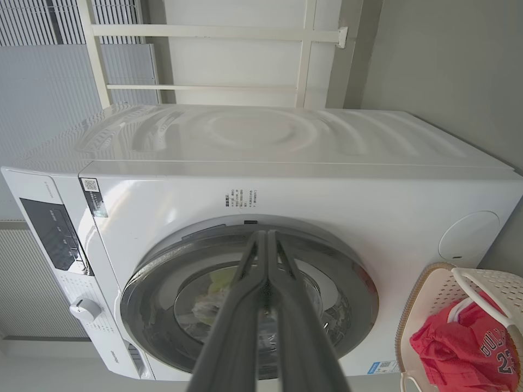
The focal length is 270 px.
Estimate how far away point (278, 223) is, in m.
0.386
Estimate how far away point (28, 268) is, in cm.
133.5
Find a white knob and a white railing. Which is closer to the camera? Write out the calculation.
White knob: pixel (86, 311), depth ~ 49.3 cm
White railing: pixel (309, 36), depth ~ 88.7 cm
Depths: 49.3 < 88.7
Answer: white knob
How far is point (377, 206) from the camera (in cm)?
37.7
